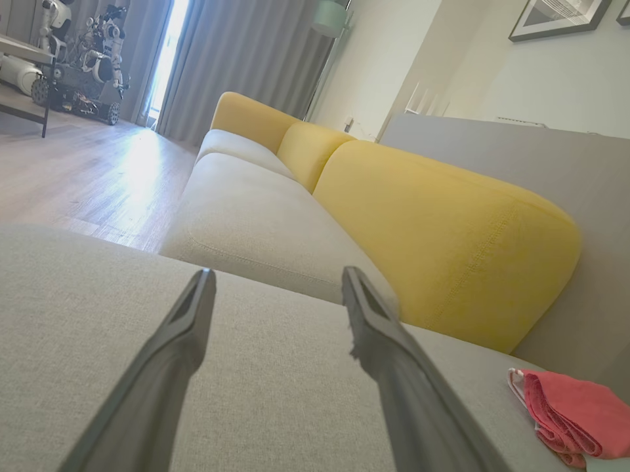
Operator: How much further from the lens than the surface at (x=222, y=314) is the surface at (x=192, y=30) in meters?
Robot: 2.77 metres
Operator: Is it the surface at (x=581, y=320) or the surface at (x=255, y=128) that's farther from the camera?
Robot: The surface at (x=255, y=128)
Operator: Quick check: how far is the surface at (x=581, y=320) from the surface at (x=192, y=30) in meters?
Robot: 3.73 metres
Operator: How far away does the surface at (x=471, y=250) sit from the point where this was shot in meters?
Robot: 0.75 metres
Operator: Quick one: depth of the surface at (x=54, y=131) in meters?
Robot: 1.93 metres
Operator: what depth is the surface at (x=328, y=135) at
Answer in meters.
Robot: 1.87 metres
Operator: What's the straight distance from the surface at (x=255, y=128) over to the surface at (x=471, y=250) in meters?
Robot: 2.41 metres
